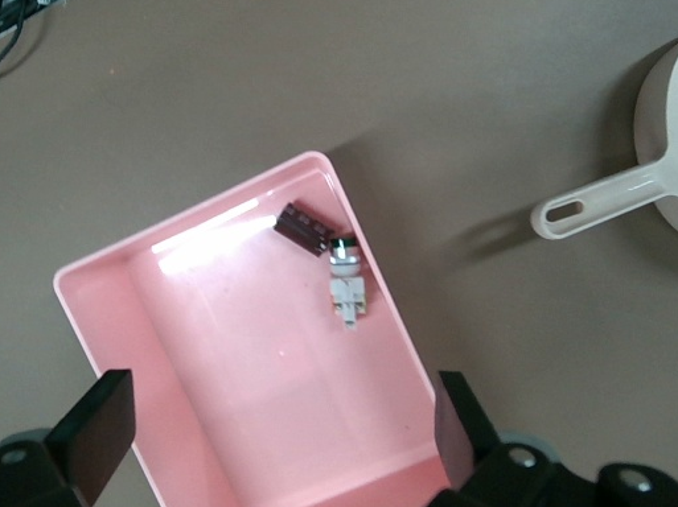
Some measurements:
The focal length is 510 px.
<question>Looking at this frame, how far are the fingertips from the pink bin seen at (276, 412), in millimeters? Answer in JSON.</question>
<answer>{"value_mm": 368}</answer>
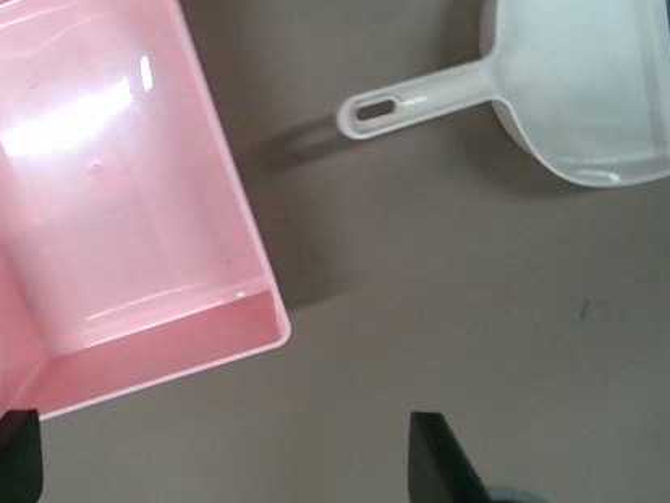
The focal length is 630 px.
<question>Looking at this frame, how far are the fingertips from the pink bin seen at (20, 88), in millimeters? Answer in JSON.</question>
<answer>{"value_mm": 440}</answer>
